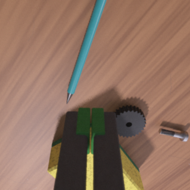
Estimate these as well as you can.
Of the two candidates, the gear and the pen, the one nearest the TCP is the pen.
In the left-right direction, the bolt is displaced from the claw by 0.093 m to the right.
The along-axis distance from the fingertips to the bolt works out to 0.079 m.
